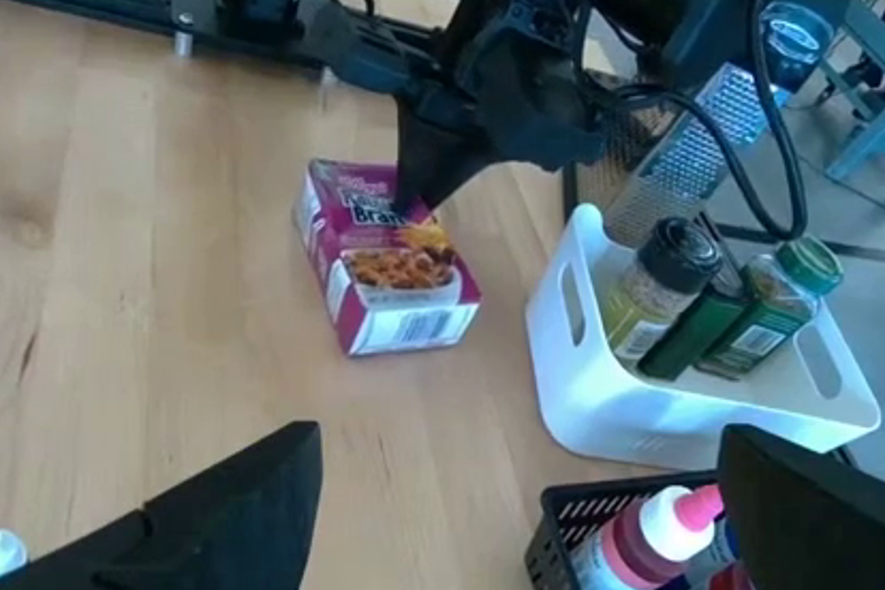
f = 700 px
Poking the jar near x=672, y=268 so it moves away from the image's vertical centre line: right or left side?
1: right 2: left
2: left
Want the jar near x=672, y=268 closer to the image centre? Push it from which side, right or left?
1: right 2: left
1: right
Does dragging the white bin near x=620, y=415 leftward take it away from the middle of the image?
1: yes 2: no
2: no
